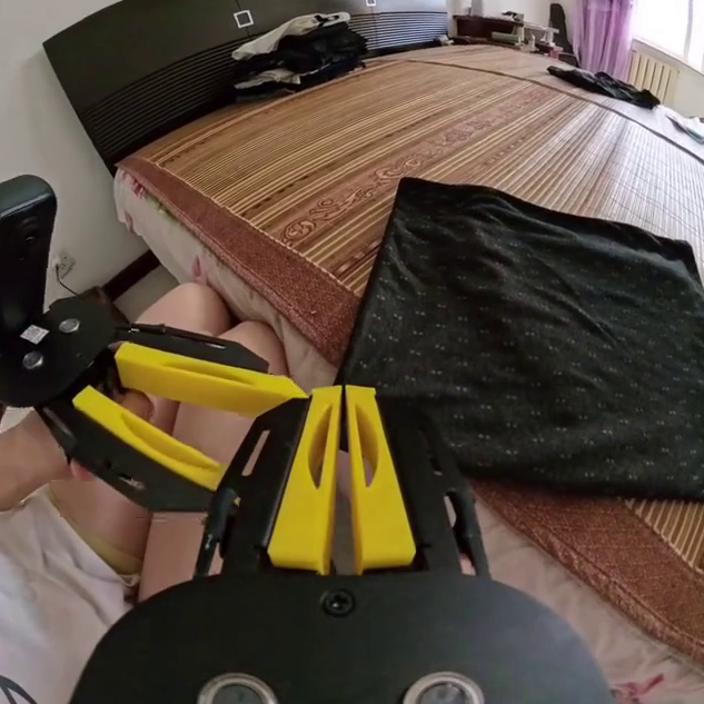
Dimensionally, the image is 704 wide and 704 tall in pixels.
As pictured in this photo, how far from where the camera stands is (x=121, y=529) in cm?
25.6

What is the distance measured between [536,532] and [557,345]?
158 mm

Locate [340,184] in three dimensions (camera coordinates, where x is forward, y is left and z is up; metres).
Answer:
(0.440, 0.015, 0.257)

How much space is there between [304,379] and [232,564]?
0.843 ft

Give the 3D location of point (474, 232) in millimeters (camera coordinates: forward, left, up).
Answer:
(322, -138, 133)

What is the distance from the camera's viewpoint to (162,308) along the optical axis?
344 mm

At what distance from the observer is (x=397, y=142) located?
0.50 metres

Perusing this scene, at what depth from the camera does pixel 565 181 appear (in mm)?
399

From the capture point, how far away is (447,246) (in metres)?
0.32

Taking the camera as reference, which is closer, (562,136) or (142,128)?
(562,136)

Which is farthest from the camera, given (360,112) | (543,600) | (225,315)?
(360,112)

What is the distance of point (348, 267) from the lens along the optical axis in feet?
1.11

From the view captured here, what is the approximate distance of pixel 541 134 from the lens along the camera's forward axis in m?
0.49

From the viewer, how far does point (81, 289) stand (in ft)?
3.86

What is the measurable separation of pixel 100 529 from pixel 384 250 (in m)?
0.45

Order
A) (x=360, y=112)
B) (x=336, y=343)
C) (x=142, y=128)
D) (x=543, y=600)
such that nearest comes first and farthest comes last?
1. (x=543, y=600)
2. (x=336, y=343)
3. (x=360, y=112)
4. (x=142, y=128)

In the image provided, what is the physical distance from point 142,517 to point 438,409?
326 mm

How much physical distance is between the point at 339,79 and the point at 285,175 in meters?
0.73

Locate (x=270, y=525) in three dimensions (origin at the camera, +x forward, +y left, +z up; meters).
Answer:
(0.063, 0.018, -0.039)

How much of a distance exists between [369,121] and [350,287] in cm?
50.5

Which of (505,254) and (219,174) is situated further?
(219,174)

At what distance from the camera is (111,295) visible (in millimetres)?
1304
